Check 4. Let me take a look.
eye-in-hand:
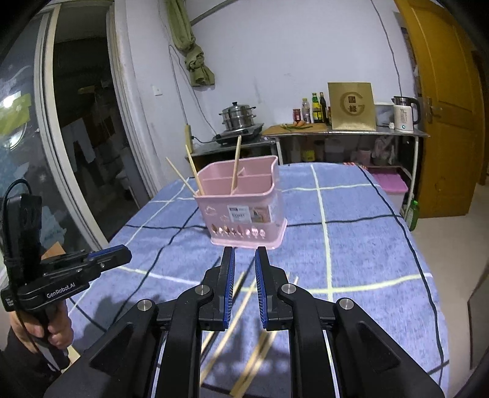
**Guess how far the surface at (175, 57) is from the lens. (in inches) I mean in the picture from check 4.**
47.2 inches

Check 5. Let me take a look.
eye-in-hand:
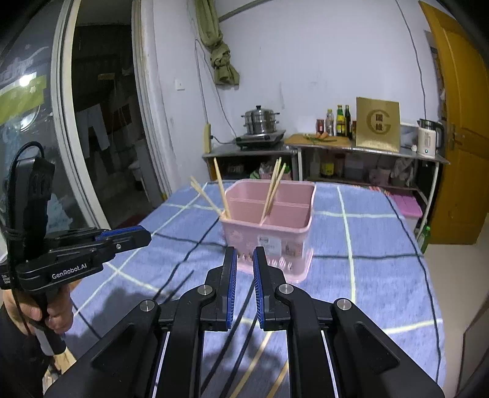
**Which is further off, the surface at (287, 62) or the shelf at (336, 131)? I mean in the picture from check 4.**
the surface at (287, 62)

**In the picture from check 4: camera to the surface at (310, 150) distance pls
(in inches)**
56.5 inches

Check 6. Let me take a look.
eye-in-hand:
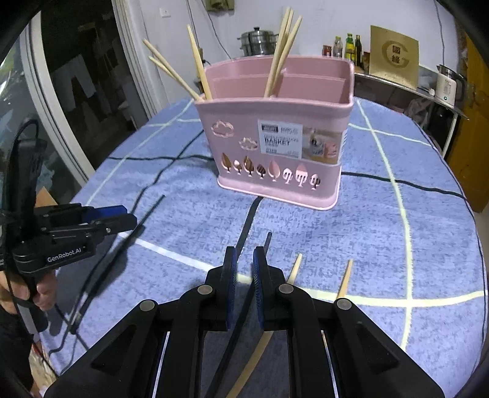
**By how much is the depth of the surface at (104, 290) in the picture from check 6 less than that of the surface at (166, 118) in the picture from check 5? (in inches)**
37.2 inches

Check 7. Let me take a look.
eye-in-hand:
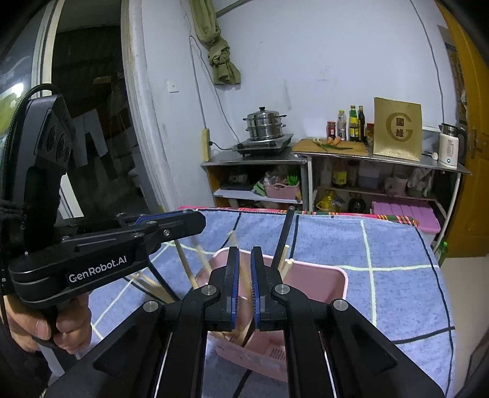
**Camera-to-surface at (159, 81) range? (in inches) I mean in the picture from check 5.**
38.1 inches

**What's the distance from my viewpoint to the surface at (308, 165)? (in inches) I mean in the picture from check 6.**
6.2 inches

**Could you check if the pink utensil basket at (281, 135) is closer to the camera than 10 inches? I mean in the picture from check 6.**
yes

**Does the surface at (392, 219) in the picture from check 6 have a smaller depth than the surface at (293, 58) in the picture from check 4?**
yes

